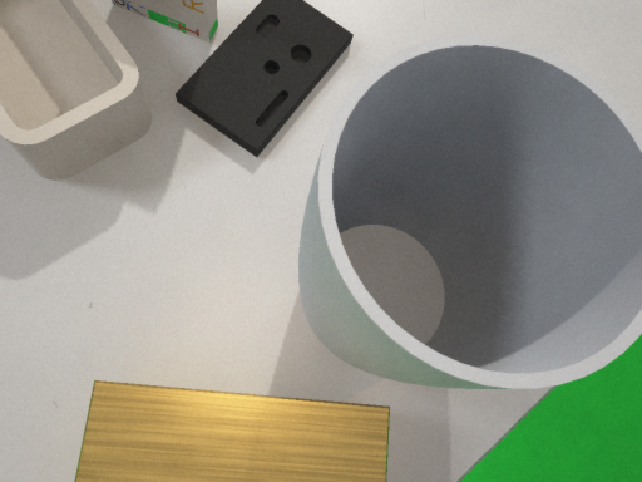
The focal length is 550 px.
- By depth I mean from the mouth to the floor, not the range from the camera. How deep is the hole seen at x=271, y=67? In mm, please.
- 8 mm
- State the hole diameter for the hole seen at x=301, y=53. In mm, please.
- 12 mm
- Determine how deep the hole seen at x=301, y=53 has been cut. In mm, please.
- 5 mm
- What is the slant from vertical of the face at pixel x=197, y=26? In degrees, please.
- 0 deg
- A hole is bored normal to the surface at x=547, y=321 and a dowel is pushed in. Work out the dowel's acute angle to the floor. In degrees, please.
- 3 deg
